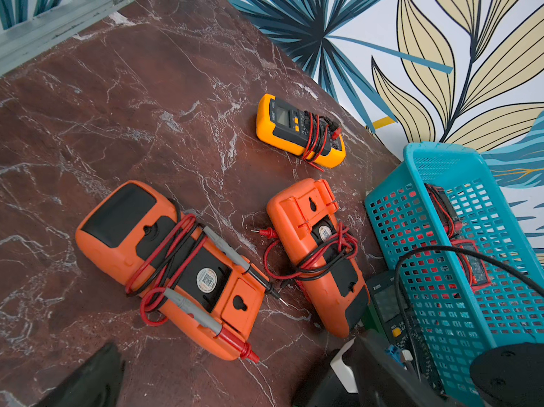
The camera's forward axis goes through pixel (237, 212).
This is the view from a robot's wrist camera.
Query: Tell me the x, y, z offset in m from the gripper's fingertips to the orange multimeter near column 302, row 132, along camera axes x right, y down, z forward.
Result: [0.089, -0.158, 0.244]
